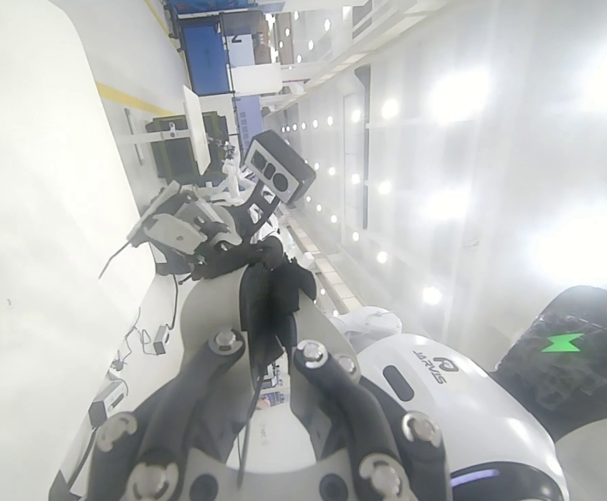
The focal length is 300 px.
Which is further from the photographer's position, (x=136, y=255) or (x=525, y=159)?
(x=525, y=159)

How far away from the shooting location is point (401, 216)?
6.098m

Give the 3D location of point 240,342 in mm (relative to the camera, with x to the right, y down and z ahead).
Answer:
(-20, 28, 87)

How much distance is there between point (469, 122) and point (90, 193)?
5331 millimetres

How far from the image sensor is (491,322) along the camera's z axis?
4.789 m

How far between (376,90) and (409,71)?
0.816m

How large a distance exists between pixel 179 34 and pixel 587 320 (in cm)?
667.9

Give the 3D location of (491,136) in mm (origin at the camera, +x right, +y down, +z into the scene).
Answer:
(2509, -1507, 4550)

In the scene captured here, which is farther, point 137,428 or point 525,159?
point 525,159

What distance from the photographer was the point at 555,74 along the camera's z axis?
3.898 meters

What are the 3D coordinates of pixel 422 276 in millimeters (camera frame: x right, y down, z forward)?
(2160, 548, 5847)

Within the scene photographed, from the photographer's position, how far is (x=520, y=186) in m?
4.299

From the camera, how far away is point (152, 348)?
7.433ft

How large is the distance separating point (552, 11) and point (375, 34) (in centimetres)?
252.8

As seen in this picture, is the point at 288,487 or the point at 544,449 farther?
the point at 544,449

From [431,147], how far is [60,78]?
561.4 centimetres

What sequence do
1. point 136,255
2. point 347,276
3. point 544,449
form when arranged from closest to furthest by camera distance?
point 544,449
point 136,255
point 347,276

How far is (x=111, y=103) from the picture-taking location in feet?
7.552

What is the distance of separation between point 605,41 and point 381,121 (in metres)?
3.129

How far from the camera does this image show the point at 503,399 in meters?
0.452

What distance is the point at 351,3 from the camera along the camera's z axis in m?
5.385

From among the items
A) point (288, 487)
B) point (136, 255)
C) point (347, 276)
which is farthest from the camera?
point (347, 276)

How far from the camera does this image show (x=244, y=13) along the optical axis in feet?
18.155
